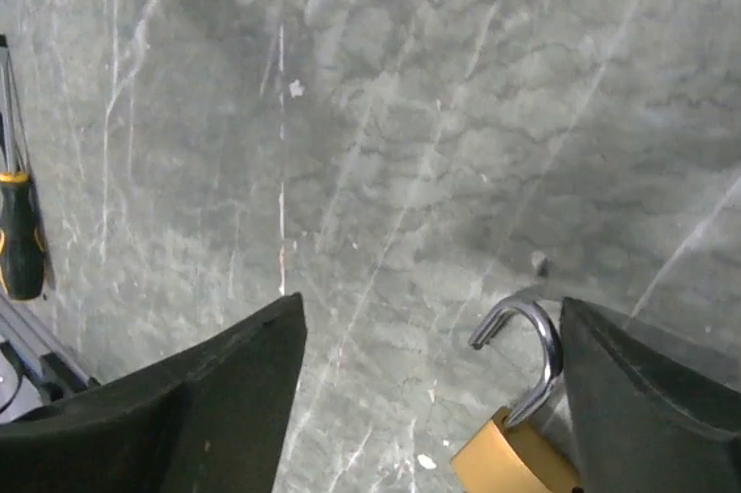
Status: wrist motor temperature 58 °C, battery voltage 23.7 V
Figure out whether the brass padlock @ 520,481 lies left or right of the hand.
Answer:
right
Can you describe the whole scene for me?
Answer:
Two dark gripper fingers reach in from the bottom of the view over a worn, scratched grey surface. A brass padlock with its curved metal shackle open sits near the right finger. At the left edge there is a screwdriver with a dark green and yellow handle, with part of some metallic equipment below it.
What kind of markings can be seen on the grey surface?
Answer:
It is covered in pale scratches and streaks, with darker wavy, crack-like lines.
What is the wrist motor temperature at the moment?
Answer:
58 °C
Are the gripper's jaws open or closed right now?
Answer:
They are open.
